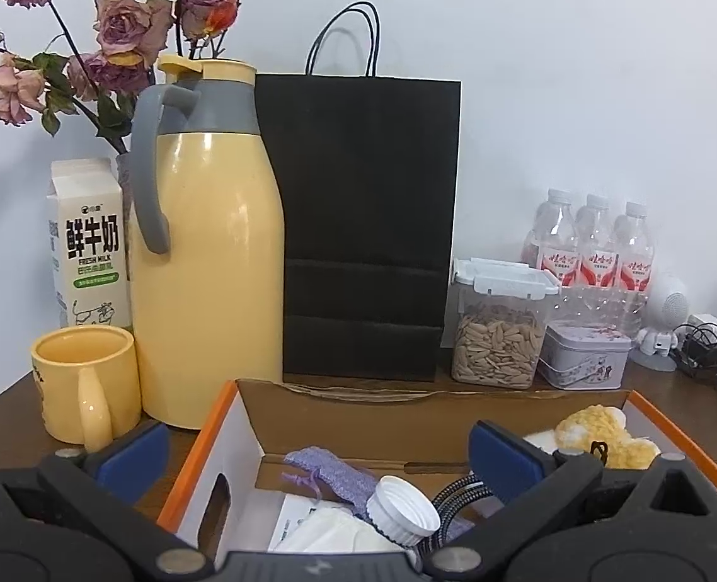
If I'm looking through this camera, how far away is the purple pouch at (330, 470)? Roughly 25.2cm
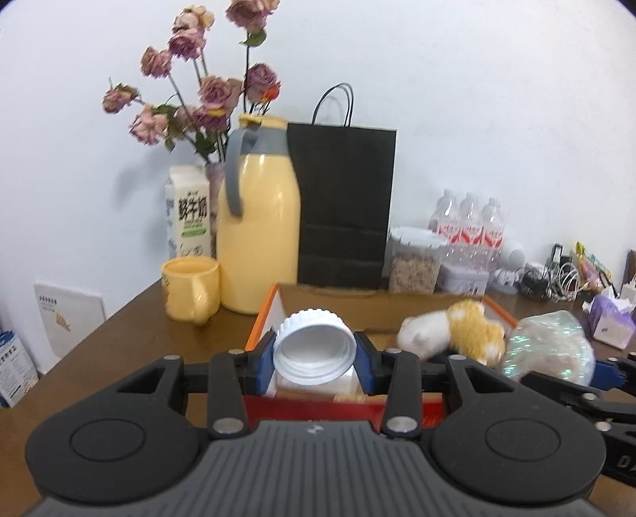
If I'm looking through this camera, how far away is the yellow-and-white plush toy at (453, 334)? Roughly 31.9cm
